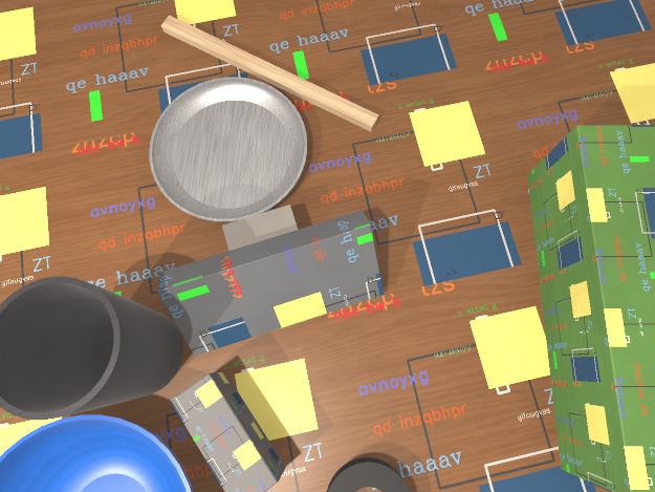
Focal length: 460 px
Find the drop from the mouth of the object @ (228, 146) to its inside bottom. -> Around 1.3 cm
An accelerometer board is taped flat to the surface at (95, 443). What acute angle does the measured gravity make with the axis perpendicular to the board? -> Around 42°
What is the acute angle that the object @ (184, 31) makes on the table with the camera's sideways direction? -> Around 29°
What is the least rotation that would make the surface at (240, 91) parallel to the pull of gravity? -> Around 58°
